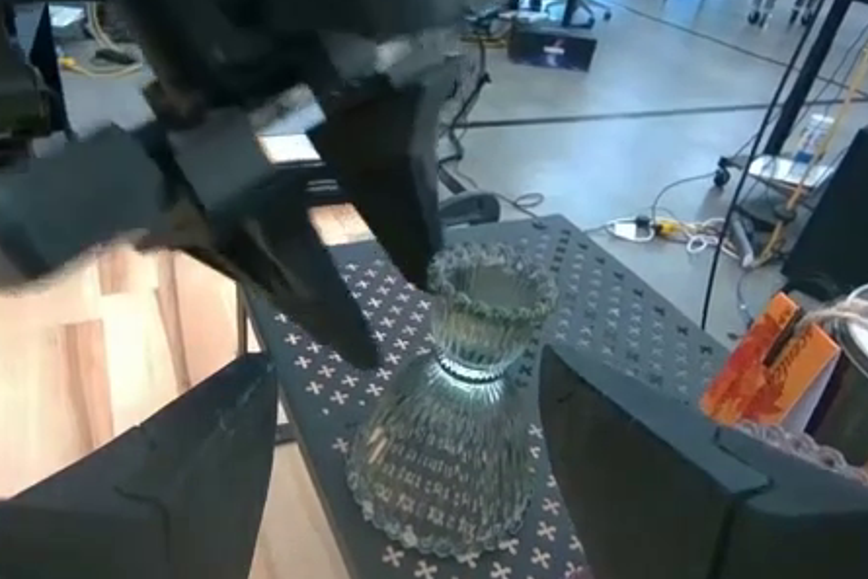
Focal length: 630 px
Are my finger tips less than 0.2 m off from the orange label @ (757, 392)?
Options: No | Yes
Answer: Yes
